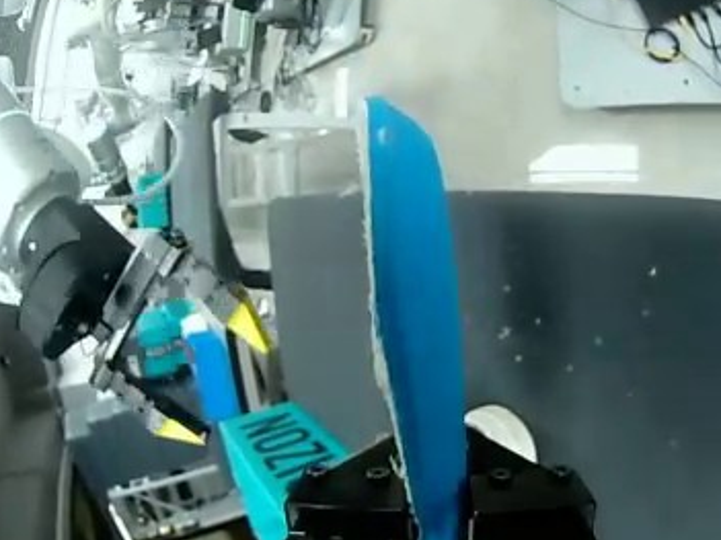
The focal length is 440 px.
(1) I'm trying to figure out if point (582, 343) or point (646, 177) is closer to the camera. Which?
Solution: Point (582, 343)
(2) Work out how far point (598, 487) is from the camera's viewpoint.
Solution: Approx. 26.8 centimeters
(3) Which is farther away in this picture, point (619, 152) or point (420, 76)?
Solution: Point (420, 76)
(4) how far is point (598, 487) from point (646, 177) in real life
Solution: Approx. 82.6 centimeters
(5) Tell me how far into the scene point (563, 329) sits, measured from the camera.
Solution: Approx. 28.6 centimeters
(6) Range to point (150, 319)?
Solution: Approx. 192.2 centimeters
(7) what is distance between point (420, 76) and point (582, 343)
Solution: Approx. 140.7 centimeters
